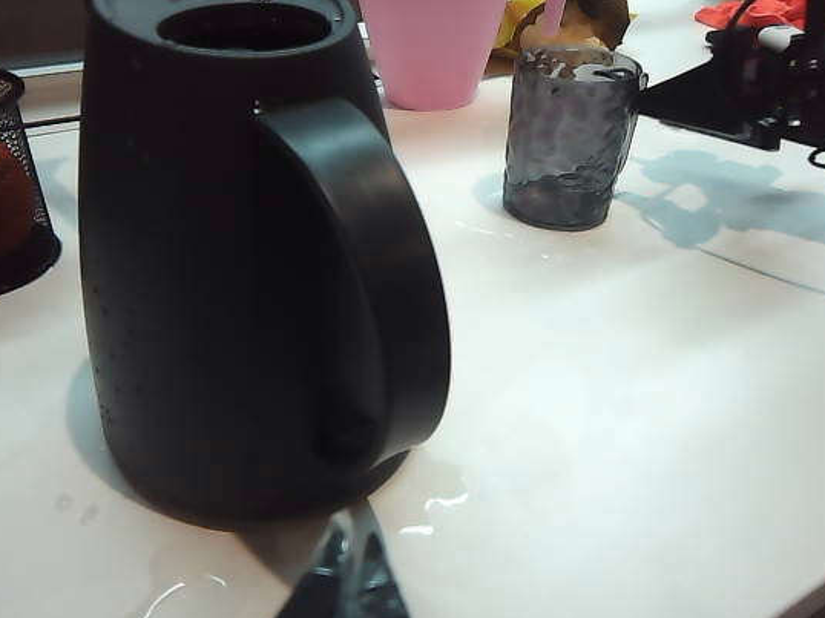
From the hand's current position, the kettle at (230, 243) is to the left.
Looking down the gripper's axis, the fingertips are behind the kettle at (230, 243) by 12 cm.
